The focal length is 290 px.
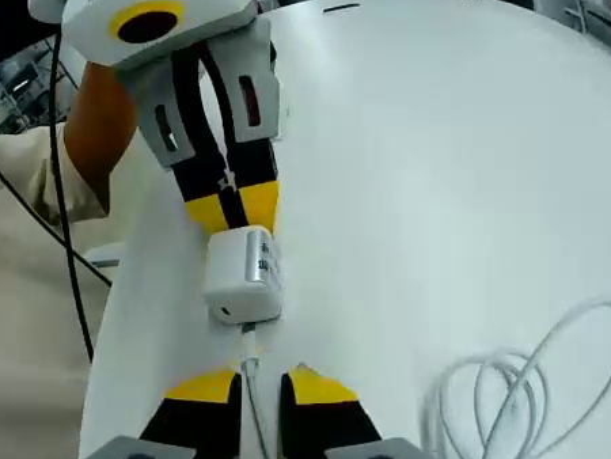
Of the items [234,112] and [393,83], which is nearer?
[234,112]

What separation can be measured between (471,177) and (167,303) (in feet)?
0.743

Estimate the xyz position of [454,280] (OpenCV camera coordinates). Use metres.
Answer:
(0.081, 0.026, 0.138)

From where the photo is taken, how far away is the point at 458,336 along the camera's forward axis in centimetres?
11.9

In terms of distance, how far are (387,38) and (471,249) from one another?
0.445 metres

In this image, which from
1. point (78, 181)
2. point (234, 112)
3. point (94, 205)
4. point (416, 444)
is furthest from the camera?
point (94, 205)

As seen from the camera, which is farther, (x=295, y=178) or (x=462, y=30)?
(x=462, y=30)

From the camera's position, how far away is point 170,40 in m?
0.088

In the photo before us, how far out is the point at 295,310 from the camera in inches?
5.88

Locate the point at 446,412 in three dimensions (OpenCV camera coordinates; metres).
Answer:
(0.066, 0.079, 0.098)

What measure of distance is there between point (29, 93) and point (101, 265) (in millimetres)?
4727

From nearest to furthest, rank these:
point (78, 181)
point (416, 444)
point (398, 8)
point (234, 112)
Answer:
point (416, 444), point (234, 112), point (78, 181), point (398, 8)

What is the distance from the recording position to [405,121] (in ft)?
0.777

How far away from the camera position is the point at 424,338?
12.3 centimetres

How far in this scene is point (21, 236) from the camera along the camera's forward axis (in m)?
0.202

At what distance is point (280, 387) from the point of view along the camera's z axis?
12.3 centimetres

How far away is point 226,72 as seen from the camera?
118mm

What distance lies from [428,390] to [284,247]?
117 millimetres

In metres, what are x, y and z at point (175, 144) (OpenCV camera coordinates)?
(-0.069, -0.047, 0.139)

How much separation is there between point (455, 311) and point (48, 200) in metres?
0.435

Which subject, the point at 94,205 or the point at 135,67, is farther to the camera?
the point at 94,205

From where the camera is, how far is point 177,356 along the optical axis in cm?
14.2

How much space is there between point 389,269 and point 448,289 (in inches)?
1.40
